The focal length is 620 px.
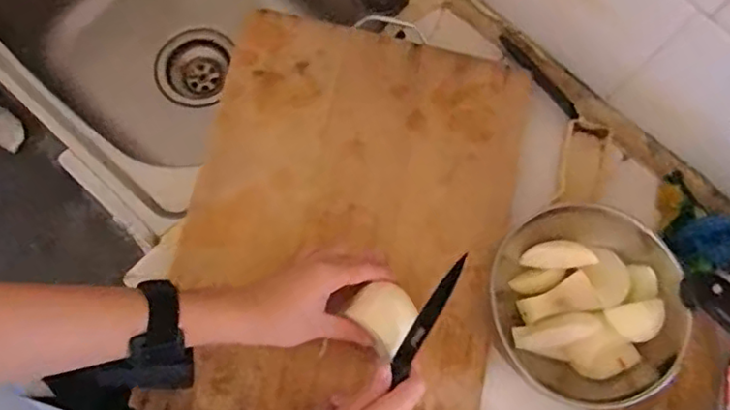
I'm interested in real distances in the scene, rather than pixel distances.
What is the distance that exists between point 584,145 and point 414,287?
217 mm

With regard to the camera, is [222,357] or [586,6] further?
[586,6]

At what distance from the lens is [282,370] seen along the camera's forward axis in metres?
0.500

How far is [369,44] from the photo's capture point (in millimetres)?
600

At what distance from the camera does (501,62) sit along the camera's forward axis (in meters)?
0.614

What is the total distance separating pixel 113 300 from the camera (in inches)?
15.32

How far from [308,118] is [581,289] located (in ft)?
0.914

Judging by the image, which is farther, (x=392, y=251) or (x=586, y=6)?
(x=586, y=6)

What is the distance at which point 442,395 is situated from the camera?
0.512 meters

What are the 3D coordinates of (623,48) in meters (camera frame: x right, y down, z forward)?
(0.243, -0.147, 0.609)

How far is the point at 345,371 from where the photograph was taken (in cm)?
50.1

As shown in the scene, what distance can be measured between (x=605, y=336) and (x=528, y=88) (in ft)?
0.798

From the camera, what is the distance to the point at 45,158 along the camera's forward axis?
1.335 meters

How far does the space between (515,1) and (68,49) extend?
0.595 meters

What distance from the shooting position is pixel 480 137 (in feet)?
1.925

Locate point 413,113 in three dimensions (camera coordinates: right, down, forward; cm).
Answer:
(4.4, -8.5, 58.6)

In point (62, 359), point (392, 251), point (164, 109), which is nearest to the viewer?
point (62, 359)

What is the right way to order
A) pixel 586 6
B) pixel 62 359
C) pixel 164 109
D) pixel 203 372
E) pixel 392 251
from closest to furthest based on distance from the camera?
pixel 62 359 < pixel 203 372 < pixel 392 251 < pixel 586 6 < pixel 164 109

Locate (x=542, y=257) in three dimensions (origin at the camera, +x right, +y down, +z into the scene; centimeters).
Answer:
(14.7, 4.4, 52.8)

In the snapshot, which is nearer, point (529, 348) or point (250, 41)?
point (529, 348)

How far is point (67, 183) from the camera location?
133.0 cm

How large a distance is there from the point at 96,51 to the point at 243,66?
1.322 ft

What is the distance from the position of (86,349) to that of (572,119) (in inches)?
18.36
